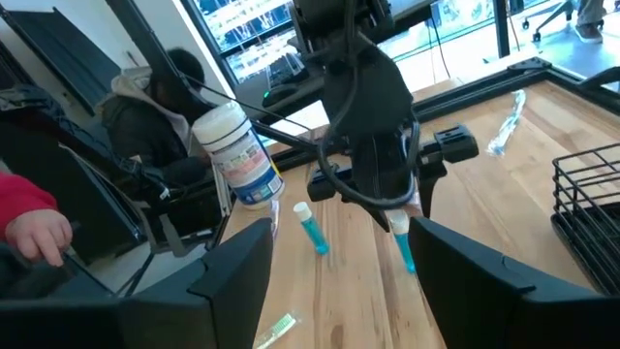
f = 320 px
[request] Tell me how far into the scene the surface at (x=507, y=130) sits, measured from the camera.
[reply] Somewhere near 550 mm.
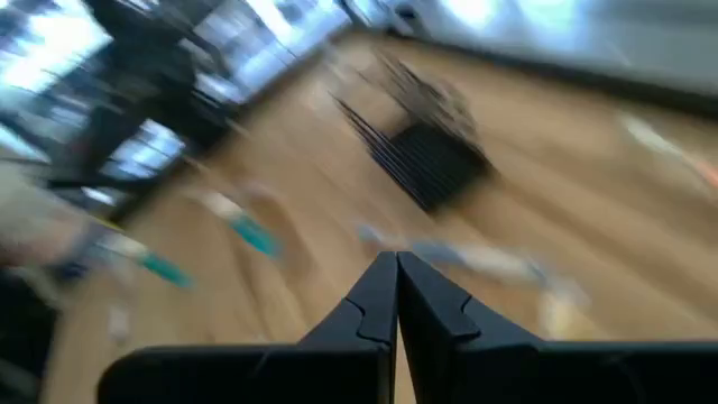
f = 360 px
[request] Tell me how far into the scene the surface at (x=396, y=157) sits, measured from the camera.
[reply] Somewhere near 414 mm.
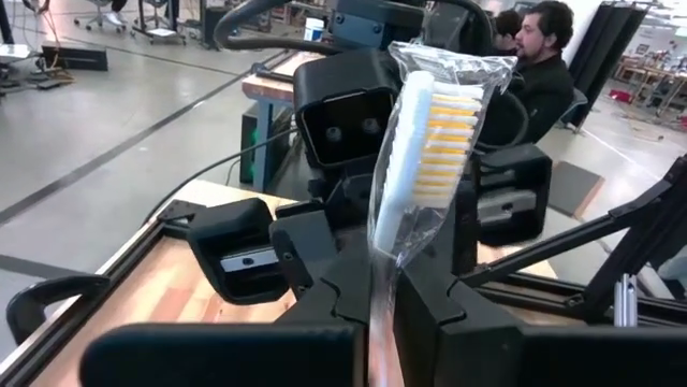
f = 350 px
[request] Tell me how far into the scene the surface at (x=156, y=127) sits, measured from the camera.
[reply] Somewhere near 2767 mm.
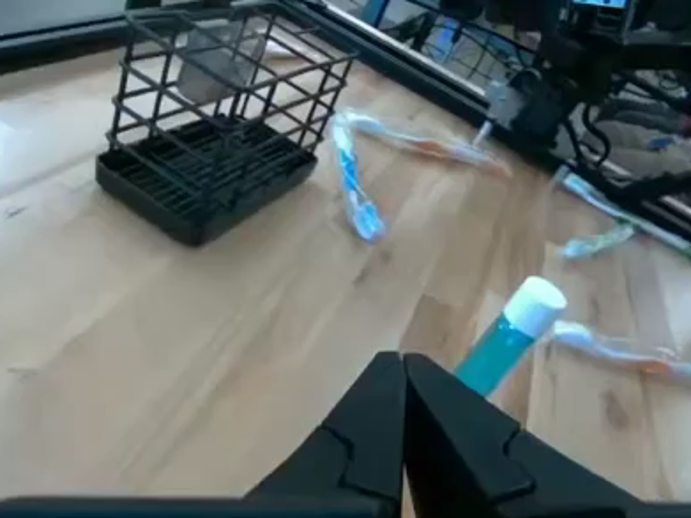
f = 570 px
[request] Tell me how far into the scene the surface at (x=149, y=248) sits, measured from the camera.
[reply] Somewhere near 288 mm.
